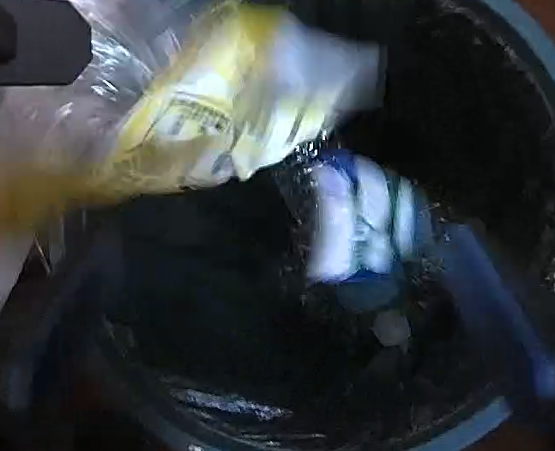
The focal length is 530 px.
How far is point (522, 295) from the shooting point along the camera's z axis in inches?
3.81

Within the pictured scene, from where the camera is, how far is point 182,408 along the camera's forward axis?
236mm

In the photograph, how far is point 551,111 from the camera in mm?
222

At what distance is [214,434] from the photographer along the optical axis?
228mm

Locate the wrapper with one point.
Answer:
(212, 103)

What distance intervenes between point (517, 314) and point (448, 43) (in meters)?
0.216

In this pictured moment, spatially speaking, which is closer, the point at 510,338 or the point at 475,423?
the point at 510,338

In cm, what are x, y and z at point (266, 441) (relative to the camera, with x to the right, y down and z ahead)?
(-0.5, 10.1, 23.2)

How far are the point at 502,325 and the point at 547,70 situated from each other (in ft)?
0.559

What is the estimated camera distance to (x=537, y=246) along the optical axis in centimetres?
23.7

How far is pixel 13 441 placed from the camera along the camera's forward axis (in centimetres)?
8.0

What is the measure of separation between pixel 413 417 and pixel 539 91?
16.5 cm

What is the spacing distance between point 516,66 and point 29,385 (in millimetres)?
244

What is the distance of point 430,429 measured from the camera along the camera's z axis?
0.703ft

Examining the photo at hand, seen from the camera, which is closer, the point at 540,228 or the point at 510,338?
the point at 510,338

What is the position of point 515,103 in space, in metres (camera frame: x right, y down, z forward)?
(0.123, -0.058, 0.248)

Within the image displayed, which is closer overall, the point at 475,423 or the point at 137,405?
the point at 475,423

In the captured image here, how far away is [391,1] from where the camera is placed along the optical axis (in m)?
0.267
